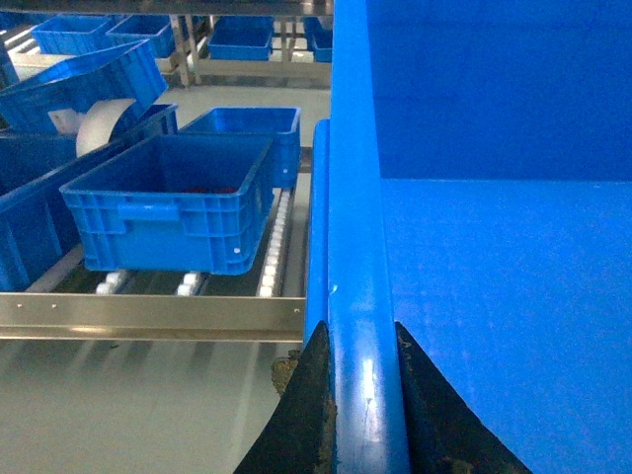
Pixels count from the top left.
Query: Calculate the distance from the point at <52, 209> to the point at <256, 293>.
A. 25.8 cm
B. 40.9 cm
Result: B. 40.9 cm
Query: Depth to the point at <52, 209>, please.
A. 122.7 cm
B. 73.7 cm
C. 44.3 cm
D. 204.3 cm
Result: B. 73.7 cm
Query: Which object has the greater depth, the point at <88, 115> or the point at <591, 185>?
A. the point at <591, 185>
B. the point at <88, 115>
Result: B. the point at <88, 115>
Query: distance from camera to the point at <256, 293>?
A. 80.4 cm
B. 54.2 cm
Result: A. 80.4 cm
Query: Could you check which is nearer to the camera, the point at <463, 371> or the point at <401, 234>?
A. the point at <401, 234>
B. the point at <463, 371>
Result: B. the point at <463, 371>
